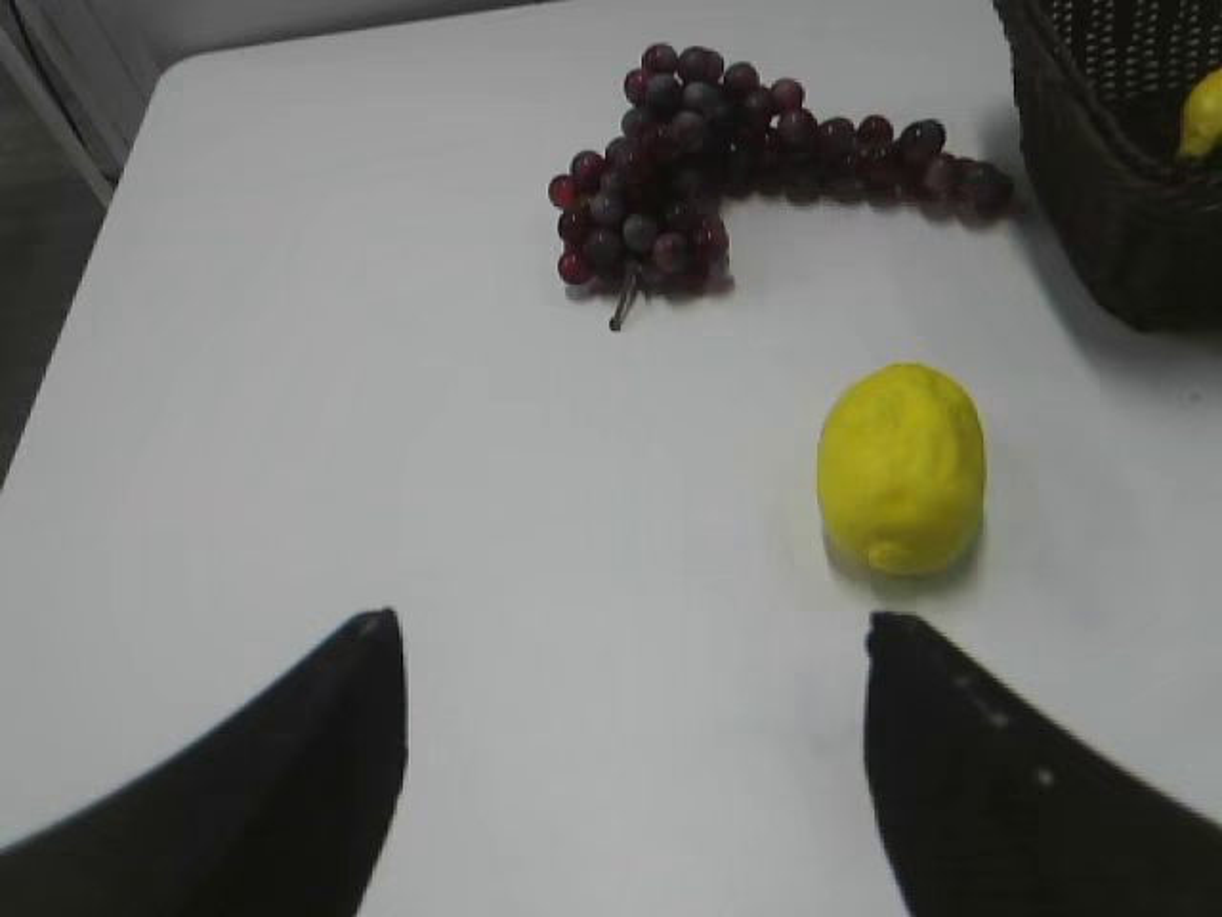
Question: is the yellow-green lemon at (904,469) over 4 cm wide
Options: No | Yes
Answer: Yes

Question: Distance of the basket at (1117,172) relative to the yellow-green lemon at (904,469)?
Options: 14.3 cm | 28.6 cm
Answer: 14.3 cm

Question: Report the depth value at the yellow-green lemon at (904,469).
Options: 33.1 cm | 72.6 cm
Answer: 33.1 cm

